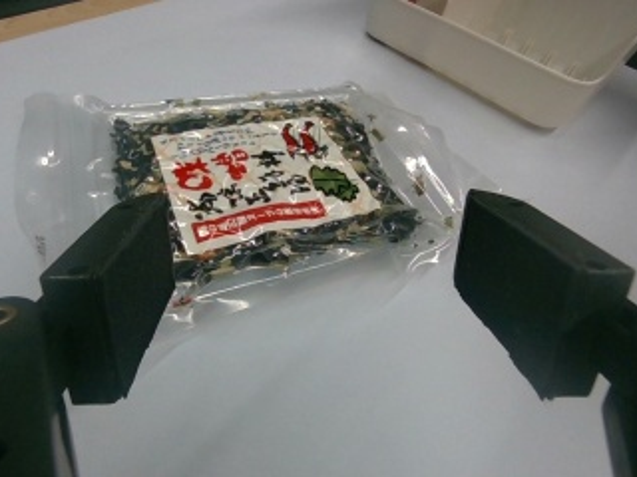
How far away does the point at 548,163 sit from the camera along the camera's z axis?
1.188 ft

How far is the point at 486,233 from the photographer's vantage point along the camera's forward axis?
0.316 feet

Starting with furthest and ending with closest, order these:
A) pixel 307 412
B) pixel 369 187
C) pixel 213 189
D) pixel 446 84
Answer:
pixel 446 84, pixel 369 187, pixel 213 189, pixel 307 412

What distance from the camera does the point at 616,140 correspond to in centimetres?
40.4

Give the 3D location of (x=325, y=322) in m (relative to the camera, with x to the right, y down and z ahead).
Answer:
(0.003, 0.045, 0.229)

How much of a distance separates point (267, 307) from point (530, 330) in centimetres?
15.9

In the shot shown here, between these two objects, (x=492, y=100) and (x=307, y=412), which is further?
(x=492, y=100)

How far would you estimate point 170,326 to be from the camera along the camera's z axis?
0.21 m

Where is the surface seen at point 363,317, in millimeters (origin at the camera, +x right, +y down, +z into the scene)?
(24, 43, 236)

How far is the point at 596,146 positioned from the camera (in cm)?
39.2

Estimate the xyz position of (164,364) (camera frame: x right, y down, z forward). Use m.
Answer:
(-0.072, 0.059, 0.197)

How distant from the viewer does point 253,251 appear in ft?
0.75

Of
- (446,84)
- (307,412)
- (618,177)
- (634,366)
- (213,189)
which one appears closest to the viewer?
(634,366)

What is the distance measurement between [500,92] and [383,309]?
9.86 inches

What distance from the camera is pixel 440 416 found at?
21.0 cm

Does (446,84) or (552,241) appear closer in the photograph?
(552,241)

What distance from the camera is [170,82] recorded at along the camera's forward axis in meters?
0.34

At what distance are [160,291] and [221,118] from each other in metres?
0.23

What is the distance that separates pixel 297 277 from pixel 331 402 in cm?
7.1

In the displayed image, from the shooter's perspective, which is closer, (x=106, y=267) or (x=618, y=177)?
(x=106, y=267)

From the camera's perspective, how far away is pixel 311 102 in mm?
335

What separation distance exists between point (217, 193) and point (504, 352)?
0.18 metres

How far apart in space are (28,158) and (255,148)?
136 mm
